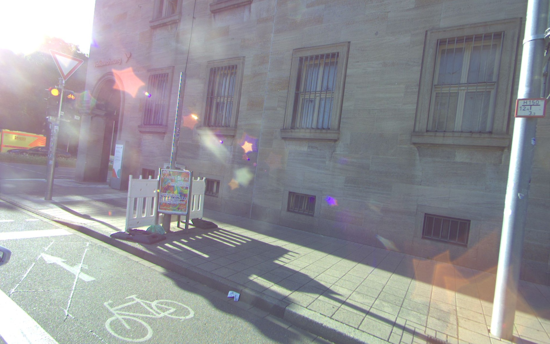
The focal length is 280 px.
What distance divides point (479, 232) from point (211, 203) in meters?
7.11

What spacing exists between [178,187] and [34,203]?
17.2 ft

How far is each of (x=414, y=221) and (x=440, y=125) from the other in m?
2.12

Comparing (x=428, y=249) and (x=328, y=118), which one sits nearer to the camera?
(x=428, y=249)

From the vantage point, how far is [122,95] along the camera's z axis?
12.2 m

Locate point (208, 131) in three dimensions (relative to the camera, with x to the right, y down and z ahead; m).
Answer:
(-2.25, -1.52, 9.34)

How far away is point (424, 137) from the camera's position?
604cm

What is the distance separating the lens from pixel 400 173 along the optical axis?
20.8 feet

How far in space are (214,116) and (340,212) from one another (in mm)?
5484

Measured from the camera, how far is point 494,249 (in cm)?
543

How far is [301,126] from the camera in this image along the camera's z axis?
24.9 feet

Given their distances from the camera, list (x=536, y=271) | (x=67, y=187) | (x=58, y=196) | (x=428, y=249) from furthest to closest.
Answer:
(x=67, y=187) → (x=58, y=196) → (x=428, y=249) → (x=536, y=271)

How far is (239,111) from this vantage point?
887 cm

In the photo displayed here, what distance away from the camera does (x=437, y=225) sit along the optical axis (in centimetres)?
606

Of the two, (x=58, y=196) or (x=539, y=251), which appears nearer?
(x=539, y=251)

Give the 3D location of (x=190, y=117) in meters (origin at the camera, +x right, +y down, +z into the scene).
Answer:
(-3.04, -2.13, 9.99)

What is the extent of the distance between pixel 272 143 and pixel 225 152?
1781 millimetres

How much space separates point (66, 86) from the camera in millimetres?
38747

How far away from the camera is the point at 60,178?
1565 cm

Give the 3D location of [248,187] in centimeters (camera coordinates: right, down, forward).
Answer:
(-84, 23, 850)

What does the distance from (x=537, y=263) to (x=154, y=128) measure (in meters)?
11.4

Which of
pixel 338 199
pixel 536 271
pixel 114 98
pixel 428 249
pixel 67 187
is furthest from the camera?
pixel 114 98

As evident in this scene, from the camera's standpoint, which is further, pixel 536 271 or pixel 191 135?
pixel 191 135
